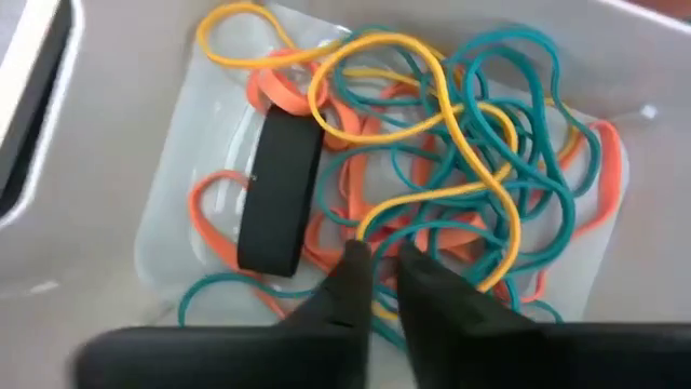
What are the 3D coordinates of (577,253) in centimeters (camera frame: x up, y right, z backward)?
(-2.3, 9.6, -14.6)

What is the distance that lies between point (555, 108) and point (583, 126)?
0.01m

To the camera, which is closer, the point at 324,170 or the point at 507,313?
the point at 507,313

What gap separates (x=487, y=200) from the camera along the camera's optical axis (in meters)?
0.13

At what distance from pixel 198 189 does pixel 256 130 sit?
0.03 meters

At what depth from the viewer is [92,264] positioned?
0.379 feet

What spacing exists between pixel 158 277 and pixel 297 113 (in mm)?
84

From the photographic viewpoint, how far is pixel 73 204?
102mm

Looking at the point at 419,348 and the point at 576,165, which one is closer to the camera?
the point at 419,348

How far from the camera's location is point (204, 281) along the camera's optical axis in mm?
136

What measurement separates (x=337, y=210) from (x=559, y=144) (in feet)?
0.31

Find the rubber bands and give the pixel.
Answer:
[432,174]

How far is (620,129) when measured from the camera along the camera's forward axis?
5.54 inches

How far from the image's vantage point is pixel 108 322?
122 millimetres

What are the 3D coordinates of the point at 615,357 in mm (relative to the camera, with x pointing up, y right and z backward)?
(-16, 27, -35)

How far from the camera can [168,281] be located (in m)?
0.14

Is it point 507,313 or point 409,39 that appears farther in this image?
point 409,39

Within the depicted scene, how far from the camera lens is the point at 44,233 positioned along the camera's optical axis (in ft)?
0.31
